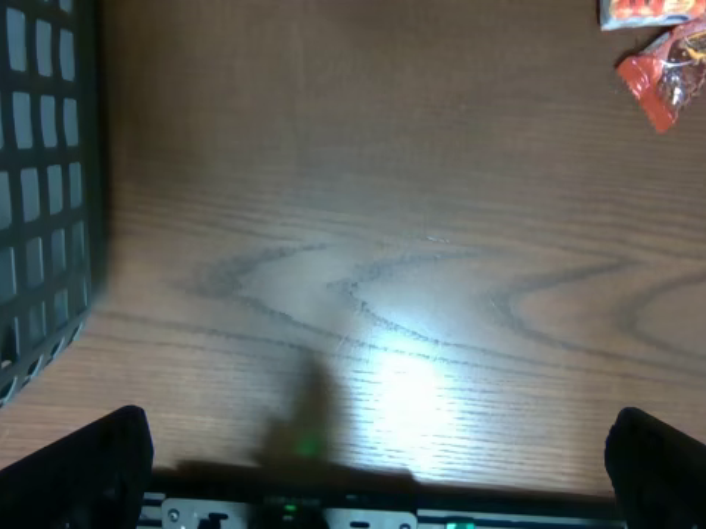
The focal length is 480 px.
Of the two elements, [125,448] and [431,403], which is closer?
[125,448]

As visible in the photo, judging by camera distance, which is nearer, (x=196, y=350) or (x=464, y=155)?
(x=464, y=155)

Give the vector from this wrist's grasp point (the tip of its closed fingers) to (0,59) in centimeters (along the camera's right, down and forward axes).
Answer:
(-16.0, -12.5, 12.4)

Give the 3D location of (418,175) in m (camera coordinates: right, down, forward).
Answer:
(0.045, -0.061, 0.326)

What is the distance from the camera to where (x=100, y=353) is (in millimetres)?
372

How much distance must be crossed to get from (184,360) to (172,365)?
0.034 feet

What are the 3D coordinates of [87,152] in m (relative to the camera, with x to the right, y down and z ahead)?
(-0.168, -0.072, 0.310)

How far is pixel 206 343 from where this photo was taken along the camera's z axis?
0.37 m

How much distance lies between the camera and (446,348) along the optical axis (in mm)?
358

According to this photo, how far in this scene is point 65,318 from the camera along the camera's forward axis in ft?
0.99

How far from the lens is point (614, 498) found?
383 mm

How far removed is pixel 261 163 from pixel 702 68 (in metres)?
0.29

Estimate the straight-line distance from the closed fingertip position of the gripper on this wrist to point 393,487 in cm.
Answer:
33.3

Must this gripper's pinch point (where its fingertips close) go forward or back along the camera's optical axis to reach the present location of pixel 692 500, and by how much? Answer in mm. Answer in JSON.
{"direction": "back", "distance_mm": 27}

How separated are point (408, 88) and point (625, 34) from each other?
5.64 inches

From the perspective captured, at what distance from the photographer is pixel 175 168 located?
33.4 centimetres

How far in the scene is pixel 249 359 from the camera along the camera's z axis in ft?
1.21

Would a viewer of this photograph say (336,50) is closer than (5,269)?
No

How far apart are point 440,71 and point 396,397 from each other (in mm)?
239

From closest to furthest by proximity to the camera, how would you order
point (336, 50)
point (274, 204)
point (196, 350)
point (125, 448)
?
1. point (125, 448)
2. point (336, 50)
3. point (274, 204)
4. point (196, 350)

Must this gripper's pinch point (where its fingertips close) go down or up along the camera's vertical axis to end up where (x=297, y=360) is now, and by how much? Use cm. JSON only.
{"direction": "down", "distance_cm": 3.9}

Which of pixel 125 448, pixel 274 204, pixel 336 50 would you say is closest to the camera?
pixel 125 448

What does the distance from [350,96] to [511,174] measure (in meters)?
0.12

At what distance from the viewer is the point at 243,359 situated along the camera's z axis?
1.207ft

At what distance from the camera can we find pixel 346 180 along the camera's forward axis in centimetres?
33.0

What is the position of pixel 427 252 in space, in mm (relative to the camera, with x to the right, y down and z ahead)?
(53, -9, 339)

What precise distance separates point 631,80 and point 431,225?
0.16m
